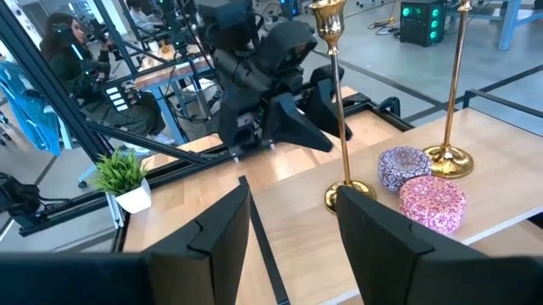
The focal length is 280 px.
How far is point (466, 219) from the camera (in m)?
0.302
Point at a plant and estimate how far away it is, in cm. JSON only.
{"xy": [121, 172], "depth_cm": 62.6}
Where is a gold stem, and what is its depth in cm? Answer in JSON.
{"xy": [334, 54], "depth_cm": 26.0}
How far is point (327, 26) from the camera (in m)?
0.239
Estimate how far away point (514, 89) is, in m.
2.142
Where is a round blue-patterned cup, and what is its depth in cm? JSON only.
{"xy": [404, 161], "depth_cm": 34.4}
